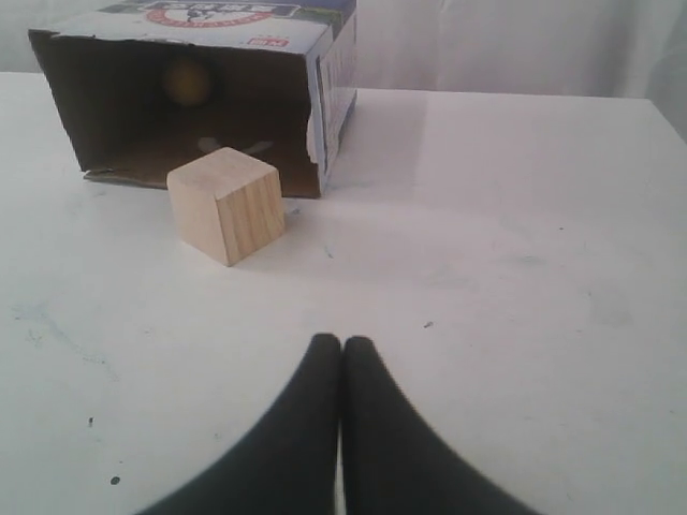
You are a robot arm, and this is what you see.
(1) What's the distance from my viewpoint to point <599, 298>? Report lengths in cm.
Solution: 36.2 cm.
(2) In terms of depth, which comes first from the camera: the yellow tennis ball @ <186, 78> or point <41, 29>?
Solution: Point <41, 29>.
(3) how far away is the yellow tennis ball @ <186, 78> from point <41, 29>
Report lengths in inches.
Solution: 7.6 in.
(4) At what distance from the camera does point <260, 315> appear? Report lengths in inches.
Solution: 14.0 in.
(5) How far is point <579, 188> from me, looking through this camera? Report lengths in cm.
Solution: 48.1 cm.
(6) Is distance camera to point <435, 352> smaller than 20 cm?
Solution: Nope.
